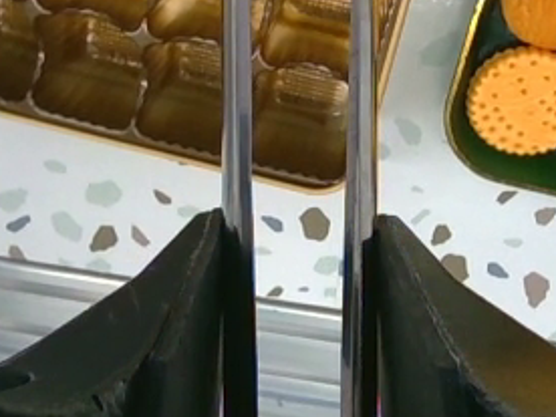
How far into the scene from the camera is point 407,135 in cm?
35.2

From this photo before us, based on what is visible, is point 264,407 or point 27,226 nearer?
point 27,226

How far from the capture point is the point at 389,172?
0.363 m

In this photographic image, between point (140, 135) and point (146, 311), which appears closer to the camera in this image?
point (146, 311)

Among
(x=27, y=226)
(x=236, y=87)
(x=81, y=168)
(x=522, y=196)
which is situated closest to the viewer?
(x=236, y=87)

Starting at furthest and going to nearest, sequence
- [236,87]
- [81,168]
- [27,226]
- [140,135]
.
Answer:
[27,226]
[81,168]
[140,135]
[236,87]

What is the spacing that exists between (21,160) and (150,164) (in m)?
0.067

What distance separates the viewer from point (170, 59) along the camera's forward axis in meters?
0.327

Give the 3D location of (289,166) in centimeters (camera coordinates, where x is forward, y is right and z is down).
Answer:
(31.3, 0.5, -1.7)

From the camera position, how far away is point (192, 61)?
0.329 meters

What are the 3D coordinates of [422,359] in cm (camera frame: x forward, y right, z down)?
(8.2, 1.5, 1.5)

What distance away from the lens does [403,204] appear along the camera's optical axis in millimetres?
372

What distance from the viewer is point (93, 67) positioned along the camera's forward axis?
0.323 m

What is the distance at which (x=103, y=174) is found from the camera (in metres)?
0.391

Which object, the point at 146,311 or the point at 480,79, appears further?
the point at 480,79

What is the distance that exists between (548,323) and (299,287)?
12.5 cm

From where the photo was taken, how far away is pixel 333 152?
0.321 meters

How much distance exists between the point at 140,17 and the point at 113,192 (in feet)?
0.356

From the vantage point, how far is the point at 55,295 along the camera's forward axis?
43.8 centimetres

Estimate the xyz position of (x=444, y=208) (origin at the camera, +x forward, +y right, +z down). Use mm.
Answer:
(369, 78, 0)

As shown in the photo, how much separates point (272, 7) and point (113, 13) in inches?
2.53

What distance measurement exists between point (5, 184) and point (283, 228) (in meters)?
0.143

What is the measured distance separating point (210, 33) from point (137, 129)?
49mm
